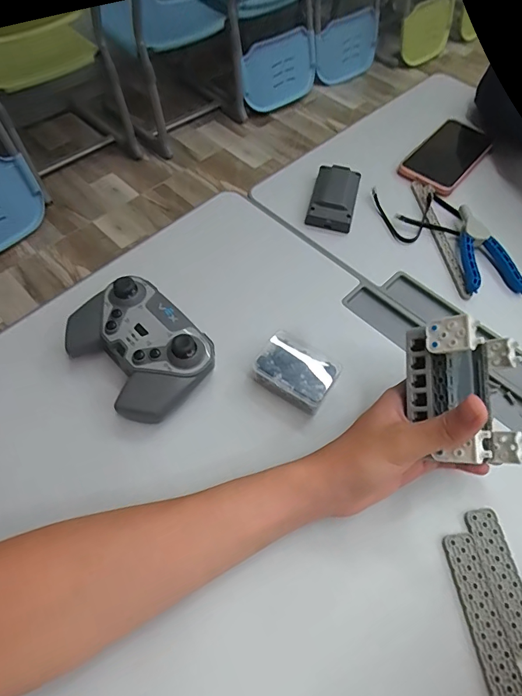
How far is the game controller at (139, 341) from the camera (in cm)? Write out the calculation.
Opposite edges: (94, 295), (185, 400)
Physical span ≈ 13.2 cm
Apparent span = sqrt((185 - 94)^2 + (400 - 295)^2) = 139 px
Focal length ≈ 420 px
Distance from the camera = focal length * physical span / apparent span = 420 * 13.2 / 139 = 39.9 cm
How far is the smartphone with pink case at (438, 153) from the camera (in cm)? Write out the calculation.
Opposite edges: (473, 127), (421, 183)
Physical span ≈ 10.9 cm
Apparent span = sqrt((473 - 421)^2 + (183 - 127)^2) = 76 px
Distance from the camera = focal length * physical span / apparent span = 420 * 10.9 / 76 = 60.2 cm
